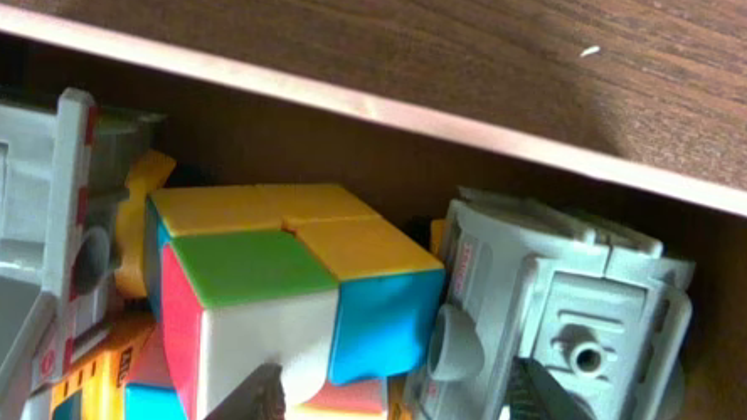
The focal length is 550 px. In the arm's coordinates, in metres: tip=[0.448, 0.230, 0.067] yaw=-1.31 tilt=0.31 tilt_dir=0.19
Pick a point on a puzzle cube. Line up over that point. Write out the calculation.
Puzzle cube: pixel (248, 303)
Where the gripper would land: (377, 331)
Offset right in the picture: about -0.026 m
Offset up in the picture: about 0.011 m
Picture right, in the arm's axes = (cos(yaw), sin(yaw)) = (cos(-1.31), sin(-1.31)) = (0.258, -0.966)
Picture up, in the arm's axes = (-sin(yaw), cos(yaw)) = (0.966, 0.258)
Move = offset right * picture right + offset up * picture up = -0.026 * (0.258, -0.966) + 0.011 * (0.966, 0.258) = (0.004, 0.028) m
New position = tip + move = (0.448, 0.230) + (0.004, 0.028) = (0.452, 0.258) m
Length of the move = sqrt(0.004^2 + 0.028^2) = 0.028 m
Lined up before moving (within 0.02 m)? 0.028 >= 0.02, so no
